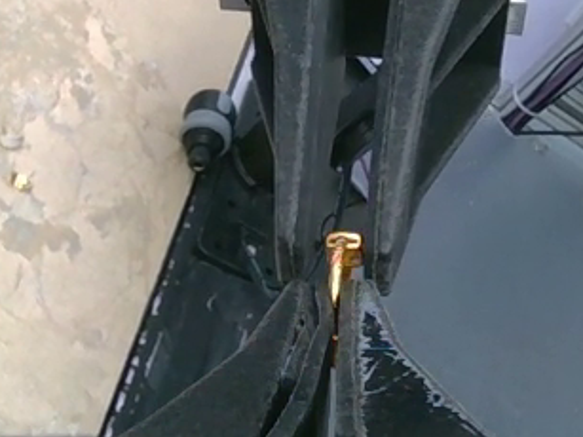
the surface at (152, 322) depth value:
0.518 metres
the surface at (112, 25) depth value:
0.643 metres
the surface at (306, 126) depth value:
0.150 metres
